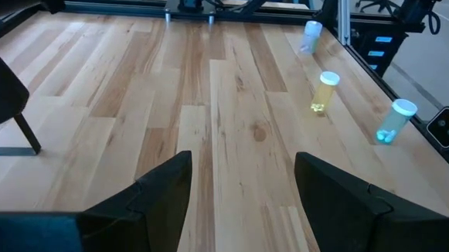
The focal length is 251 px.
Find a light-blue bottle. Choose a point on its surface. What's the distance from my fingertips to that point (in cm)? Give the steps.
Where the fingertips would meet: at (249, 164), depth ≈ 11.0 cm
Light-blue bottle: at (392, 122), depth ≈ 33.4 cm
Forward = object depth - fingertip depth = 33.4 - 11.0 = 22.4 cm
Right of the fingertips ≈ 21.5 cm
Down from the fingertips ≈ -1.7 cm
Distance = √(forward² + right² + down²) = √(22.4² + 21.5² + (-1.7)²) = 31.1 cm
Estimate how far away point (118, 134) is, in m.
0.33
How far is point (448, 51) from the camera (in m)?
2.78
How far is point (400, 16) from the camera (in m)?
0.69
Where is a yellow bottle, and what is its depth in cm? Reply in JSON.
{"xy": [325, 93], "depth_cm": 37.0}
